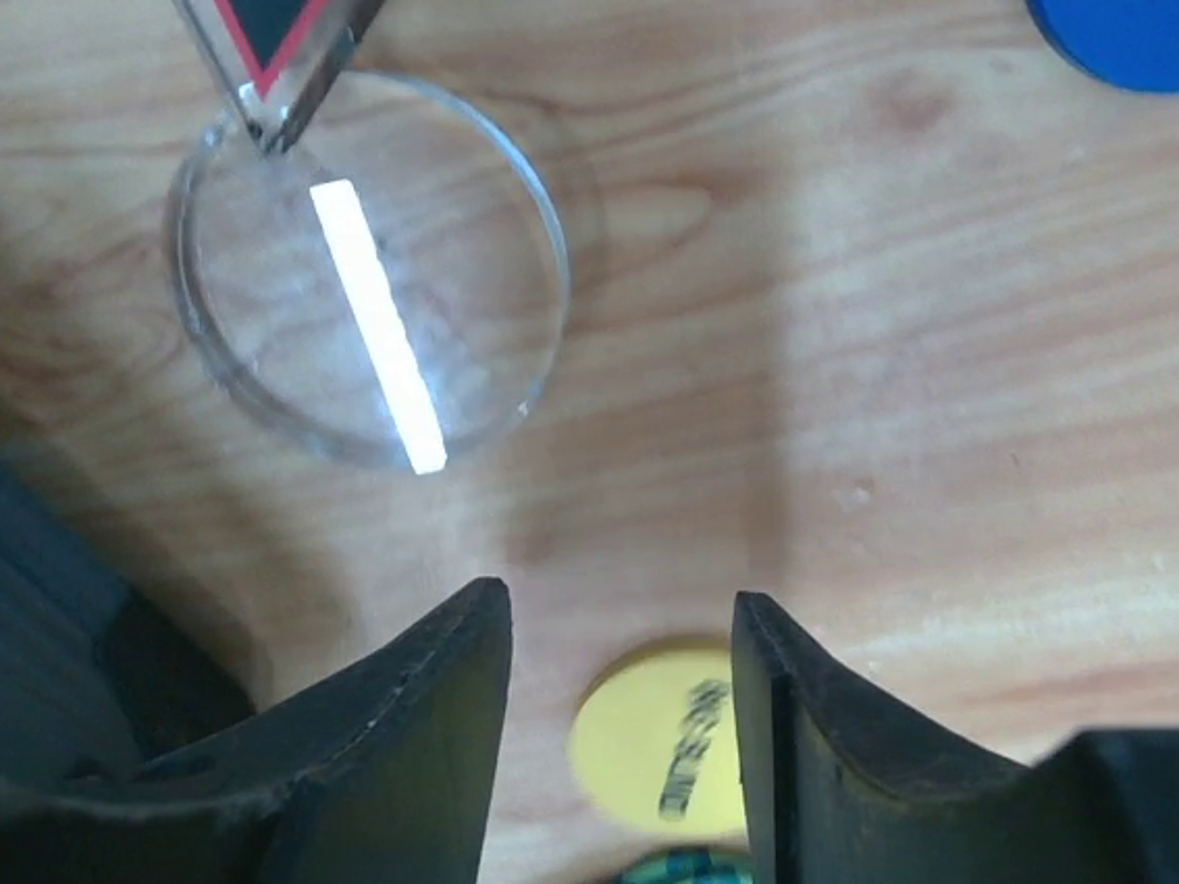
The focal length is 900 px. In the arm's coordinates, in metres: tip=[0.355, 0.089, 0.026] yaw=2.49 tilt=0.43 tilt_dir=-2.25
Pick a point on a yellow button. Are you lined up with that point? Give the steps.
Yellow button: at (651, 737)
Spot straight below the gripper: (619, 568)
Gap right in the image ≈ 0.005 m
Gap up in the image ≈ -0.039 m
Image right, in the arm's axes = (cos(yaw), sin(yaw)) = (cos(2.49), sin(2.49)) = (-0.795, 0.606)
Image up, in the arm's axes = (-sin(yaw), cos(yaw)) = (-0.606, -0.795)
Move = gap right × image right + gap up × image up = 0.005 × (-0.795, 0.606) + (-0.039) × (-0.606, -0.795) = (0.020, 0.034) m
Goal = tip + move = (0.355, 0.089) + (0.020, 0.034) = (0.375, 0.123) m
Distance to move = √(0.020² + 0.034²) = 0.039 m
Lined up (within 0.02 m)? 0.039 ≥ 0.02, so no
